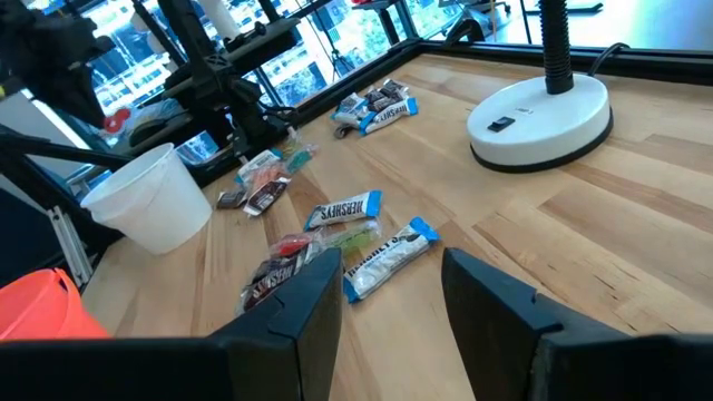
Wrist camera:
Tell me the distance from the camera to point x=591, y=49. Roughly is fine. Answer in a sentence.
It's roughly 40 centimeters from the lens.
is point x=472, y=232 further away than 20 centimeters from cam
yes
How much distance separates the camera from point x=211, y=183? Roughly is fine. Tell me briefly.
Somewhere near 71 centimeters.
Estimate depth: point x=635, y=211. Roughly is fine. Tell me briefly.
Maybe 24 centimeters.
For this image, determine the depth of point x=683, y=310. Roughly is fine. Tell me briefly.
Somewhere near 19 centimeters.
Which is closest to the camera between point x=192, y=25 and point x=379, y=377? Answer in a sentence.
Point x=379, y=377 is closest.
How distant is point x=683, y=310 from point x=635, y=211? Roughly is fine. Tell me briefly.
Roughly 8 centimeters in a straight line.
